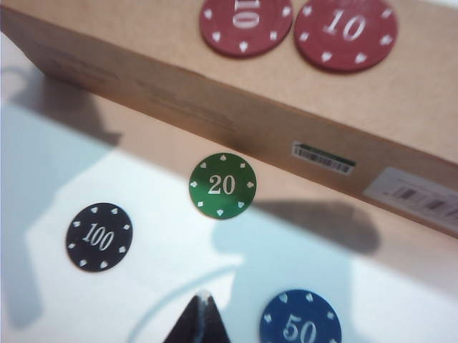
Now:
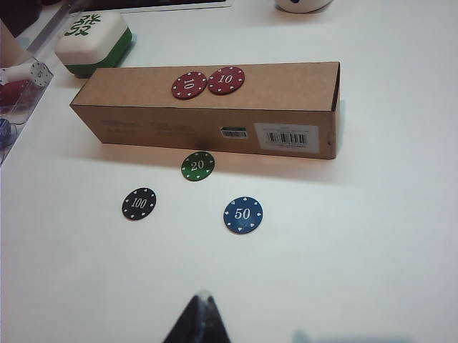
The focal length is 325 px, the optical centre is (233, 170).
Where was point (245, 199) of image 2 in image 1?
[309, 297]
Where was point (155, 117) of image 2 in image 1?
[151, 76]
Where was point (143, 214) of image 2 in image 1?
[103, 264]
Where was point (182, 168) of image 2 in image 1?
[192, 182]
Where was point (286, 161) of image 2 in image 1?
[406, 230]
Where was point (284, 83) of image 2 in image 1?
out of view
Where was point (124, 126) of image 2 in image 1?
[84, 67]
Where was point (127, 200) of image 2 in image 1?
[76, 223]
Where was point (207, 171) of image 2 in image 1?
[240, 206]
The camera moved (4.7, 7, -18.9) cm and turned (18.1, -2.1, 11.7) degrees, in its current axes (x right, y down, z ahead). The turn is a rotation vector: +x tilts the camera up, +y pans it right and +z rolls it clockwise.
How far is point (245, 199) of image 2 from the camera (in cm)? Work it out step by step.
In image 1: (309, 297)
Lens distortion: small
With the camera's turn undone = (309, 297) rotated by (-18.1, 2.1, -11.7) degrees = (379, 414)
Disparity in y = 414 - 199 = 215 px
Pixels from centre = 414 - 170 = 244 px
Depth = (focal length · move down - pixels from centre · move ahead) / disparity = (325 · 7 - 244 · (-18.9)) / 215 = (2275 - (-4611.6)) / 215 = 6886.6 / 215 = 32.0 cm
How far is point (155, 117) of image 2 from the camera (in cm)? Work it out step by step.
In image 1: (151, 76)
Lens distortion: small
With the camera's turn undone = (151, 76) rotated by (-18.1, 2.1, -11.7) degrees = (160, 197)
Disparity in y = 197 - 117 = 80 px
Pixels from centre = 197 - 170 = 27 px
Depth = (focal length · move down - pixels from centre · move ahead) / disparity = (325 · 7 - 27 · (-18.9)) / 80 = (2275 - (-510.3)) / 80 = 2785.3 / 80 = 34.8 cm
